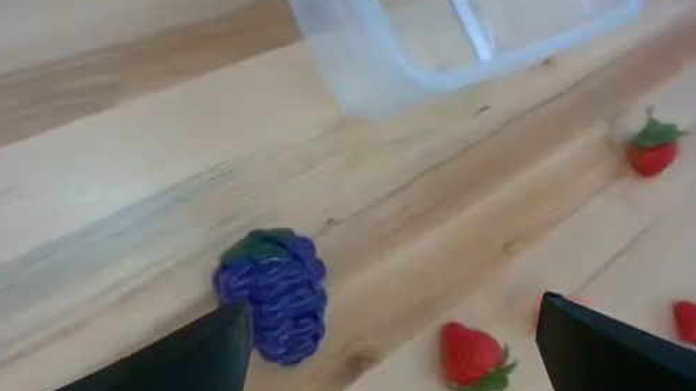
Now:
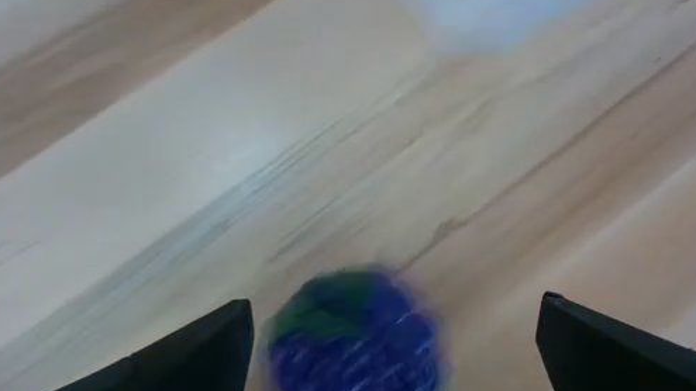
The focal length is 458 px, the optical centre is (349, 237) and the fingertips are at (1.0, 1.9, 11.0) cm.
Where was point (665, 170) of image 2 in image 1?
[463, 206]
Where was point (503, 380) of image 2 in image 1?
[361, 323]
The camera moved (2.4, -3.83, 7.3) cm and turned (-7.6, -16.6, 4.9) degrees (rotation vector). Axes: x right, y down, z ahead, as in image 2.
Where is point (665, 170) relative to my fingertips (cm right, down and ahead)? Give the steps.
In image 1: (463, 206)
Lens distortion: small
Without the rotation = (463, 206) rotated by (7.6, 16.6, -4.9) degrees = (617, 118)
Disparity in y = 118 - 170 = -52 px
Pixels from centre = 118 - 237 = -119 px
Depth = (focal length × move down - pixels from centre × move ahead) / disparity = (458 × (-3.83) - (-119) × 7.3) / (-52) = (-1754.14 - (-868.7)) / (-52) = -885.44 / (-52) = 17.0 cm
Right of the camera = (x - centre x) × depth / focal length = (665 - 349) × 17.0 / 458 = 11.7 cm
Down from the camera = (y - centre y) × depth / focal length = (170 - 237) × 17.0 / 458 = -2.5 cm
From the fingertips = (right, down, depth) - fingertips = (11.7, -2.5, 17.0) - (1.0, 1.9, 11.0) = (10.7, -4.4, 6.0) cm
Would closing now pinch that exact spot? no
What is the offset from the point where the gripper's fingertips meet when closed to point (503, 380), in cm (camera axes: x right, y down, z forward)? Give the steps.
In image 1: (361, 323)
Lens distortion: small
Without the rotation = (361, 323) rotated by (7.6, 16.6, -4.9) degrees = (503, 257)
Disparity in y = 257 - 380 = -123 px
Pixels from centre = 257 - 237 = 20 px
Depth = (focal length × move down - pixels from centre × move ahead) / disparity = (458 × (-3.83) - 20 × 7.3) / (-123) = (-1754.14 - 146) / (-123) = -1900.14 / (-123) = 15.4 cm
Right of the camera = (x - centre x) × depth / focal length = (503 - 349) × 15.4 / 458 = 5.2 cm
Down from the camera = (y - centre y) × depth / focal length = (380 - 237) × 15.4 / 458 = 4.8 cm
From the fingertips = (right, down, depth) - fingertips = (5.2, 4.8, 15.4) - (1.0, 1.9, 11.0) = (4.2, 2.9, 4.4) cm
Would closing now pinch that exact spot? no
